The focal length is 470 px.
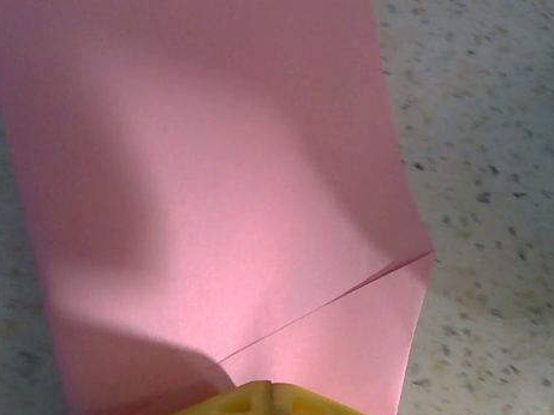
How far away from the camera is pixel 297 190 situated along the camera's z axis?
11.0cm

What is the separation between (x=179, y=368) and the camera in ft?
0.30

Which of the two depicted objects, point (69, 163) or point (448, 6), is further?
point (448, 6)

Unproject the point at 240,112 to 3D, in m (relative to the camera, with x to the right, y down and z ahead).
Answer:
(-0.008, -0.022, 0.111)

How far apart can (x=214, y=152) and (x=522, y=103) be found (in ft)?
0.34

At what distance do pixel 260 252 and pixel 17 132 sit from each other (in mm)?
56

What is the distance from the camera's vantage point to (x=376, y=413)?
106mm

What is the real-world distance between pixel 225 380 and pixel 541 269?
0.09m

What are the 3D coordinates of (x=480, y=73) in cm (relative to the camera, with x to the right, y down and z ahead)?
(6.3, -4.2, 15.0)

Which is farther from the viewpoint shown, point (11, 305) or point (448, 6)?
point (448, 6)

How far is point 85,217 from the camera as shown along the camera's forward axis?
9.1 centimetres

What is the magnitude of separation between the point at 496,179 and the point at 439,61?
4.0 cm

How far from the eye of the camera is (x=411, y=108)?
0.457 ft

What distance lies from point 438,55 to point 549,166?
4.8cm

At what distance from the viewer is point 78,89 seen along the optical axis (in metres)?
0.10

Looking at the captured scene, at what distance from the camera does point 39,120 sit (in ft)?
0.31

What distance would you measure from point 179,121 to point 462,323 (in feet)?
0.28

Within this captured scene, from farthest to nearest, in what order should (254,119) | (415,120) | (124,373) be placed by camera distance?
(415,120) > (254,119) > (124,373)

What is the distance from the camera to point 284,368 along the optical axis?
99 mm

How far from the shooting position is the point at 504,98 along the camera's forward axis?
0.487 ft

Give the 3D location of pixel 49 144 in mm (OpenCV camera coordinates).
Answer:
(-46, -13, 94)

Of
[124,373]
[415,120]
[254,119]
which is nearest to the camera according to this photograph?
[124,373]

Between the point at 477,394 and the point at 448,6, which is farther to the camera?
the point at 448,6
